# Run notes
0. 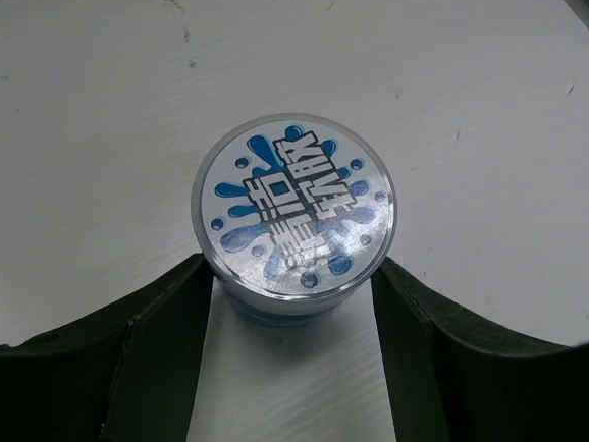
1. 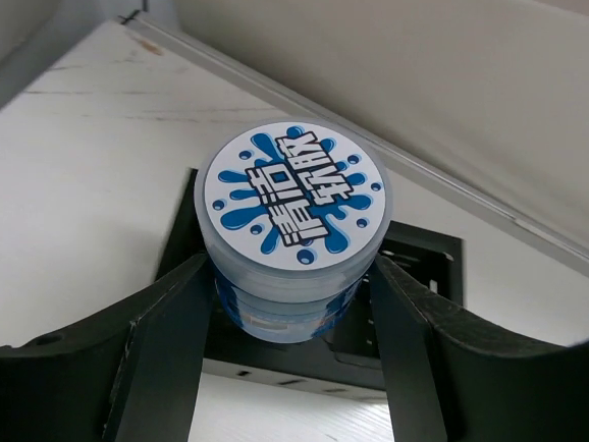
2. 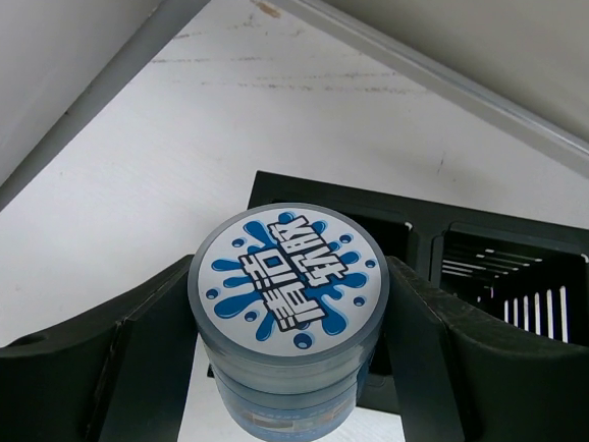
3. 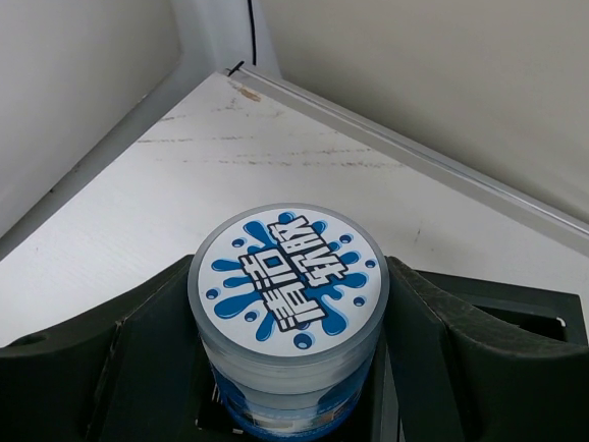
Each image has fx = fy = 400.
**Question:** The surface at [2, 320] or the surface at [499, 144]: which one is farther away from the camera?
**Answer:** the surface at [499, 144]

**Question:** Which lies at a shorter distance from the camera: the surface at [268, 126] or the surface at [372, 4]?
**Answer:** the surface at [372, 4]

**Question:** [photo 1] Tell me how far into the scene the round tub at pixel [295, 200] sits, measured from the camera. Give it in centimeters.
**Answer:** 12.1 cm

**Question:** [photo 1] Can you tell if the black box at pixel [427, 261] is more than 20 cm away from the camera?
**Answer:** yes

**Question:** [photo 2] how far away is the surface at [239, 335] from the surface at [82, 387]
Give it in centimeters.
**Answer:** 4.5 cm

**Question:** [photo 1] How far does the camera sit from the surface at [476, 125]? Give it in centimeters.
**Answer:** 40.8 cm

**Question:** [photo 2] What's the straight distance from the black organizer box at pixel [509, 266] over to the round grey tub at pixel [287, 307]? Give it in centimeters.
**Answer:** 17.6 cm

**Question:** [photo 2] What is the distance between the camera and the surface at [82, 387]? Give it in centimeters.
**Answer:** 6.8 cm

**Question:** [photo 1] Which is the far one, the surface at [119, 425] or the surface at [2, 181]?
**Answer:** the surface at [2, 181]

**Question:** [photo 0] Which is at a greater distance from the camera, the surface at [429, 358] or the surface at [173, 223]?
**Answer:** the surface at [173, 223]

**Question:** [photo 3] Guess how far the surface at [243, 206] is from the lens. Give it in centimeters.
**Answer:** 37.9 cm

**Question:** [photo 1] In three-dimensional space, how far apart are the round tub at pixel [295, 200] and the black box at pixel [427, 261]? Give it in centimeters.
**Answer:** 17.4 cm

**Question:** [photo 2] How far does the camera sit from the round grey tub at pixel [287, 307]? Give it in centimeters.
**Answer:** 11.3 cm

